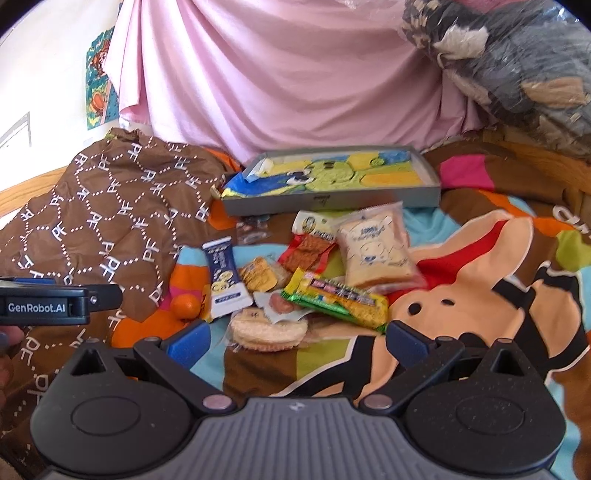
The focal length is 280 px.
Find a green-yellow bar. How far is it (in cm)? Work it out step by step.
Position in the image: (336, 299)
Edges: (288, 283), (388, 317)
Apparent span = sqrt((388 - 288)^2 + (317 - 283)^2) = 106 px
Actual span: about 10.5 cm
Distance from the camera = focal length * actual span / apparent span = 280 * 10.5 / 106 = 27.7 cm
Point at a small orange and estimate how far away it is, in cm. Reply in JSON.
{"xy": [185, 306], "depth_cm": 29.1}
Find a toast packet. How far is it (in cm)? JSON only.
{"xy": [373, 250], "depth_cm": 32.0}
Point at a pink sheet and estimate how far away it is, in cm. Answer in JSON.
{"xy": [288, 73], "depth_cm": 55.1}
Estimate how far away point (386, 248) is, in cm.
31.2
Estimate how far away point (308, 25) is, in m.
0.486
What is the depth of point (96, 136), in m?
0.695
